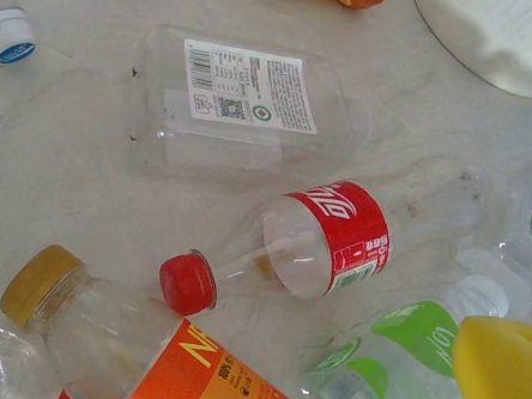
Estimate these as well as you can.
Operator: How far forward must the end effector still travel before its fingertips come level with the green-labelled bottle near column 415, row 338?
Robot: 4.5 inches
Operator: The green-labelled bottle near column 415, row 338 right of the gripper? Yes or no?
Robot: yes
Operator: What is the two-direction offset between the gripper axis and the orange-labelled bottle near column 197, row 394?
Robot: left: 0.3 inches, down: 3.9 inches
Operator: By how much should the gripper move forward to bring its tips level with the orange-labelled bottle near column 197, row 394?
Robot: 2.6 inches
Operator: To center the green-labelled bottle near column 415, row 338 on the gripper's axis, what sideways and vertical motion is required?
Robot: right: 4.2 inches, down: 4.7 inches
